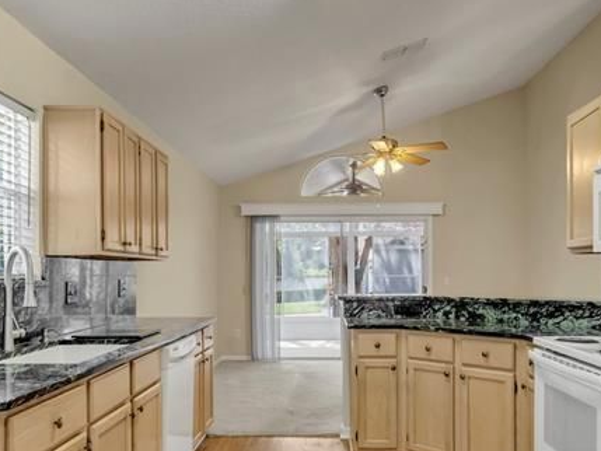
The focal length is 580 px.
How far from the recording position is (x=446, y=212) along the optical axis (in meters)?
8.30

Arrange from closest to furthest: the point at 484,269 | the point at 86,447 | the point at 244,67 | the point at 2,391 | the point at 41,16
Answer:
1. the point at 2,391
2. the point at 86,447
3. the point at 41,16
4. the point at 244,67
5. the point at 484,269

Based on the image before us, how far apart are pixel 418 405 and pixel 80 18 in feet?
9.54

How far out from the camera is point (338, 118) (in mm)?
6744

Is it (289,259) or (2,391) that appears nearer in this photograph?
(2,391)

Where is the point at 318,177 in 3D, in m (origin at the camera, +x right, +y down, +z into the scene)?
(0.27, -0.66, 8.46)

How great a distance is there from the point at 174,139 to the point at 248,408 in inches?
102

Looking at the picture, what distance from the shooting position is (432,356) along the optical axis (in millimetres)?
3580

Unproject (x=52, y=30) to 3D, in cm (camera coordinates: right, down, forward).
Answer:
(-126, -98, 310)

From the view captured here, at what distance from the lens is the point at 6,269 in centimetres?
269

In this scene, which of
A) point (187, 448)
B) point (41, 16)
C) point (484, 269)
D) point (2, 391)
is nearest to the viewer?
point (2, 391)

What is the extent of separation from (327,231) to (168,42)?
5349 mm

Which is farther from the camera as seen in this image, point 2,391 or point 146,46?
point 146,46

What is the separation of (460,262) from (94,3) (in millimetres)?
6473

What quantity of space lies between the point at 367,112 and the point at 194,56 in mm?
3584

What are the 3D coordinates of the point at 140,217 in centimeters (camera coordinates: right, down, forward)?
(-102, -3, 381)

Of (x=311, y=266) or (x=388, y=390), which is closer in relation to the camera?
(x=388, y=390)

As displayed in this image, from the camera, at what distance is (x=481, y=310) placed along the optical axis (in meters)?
3.94

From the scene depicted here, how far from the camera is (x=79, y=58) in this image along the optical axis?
11.4ft

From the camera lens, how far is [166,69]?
3.85m

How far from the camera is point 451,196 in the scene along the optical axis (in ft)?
27.3

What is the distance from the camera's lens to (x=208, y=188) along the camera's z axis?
7.73 metres

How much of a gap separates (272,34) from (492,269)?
5619 mm
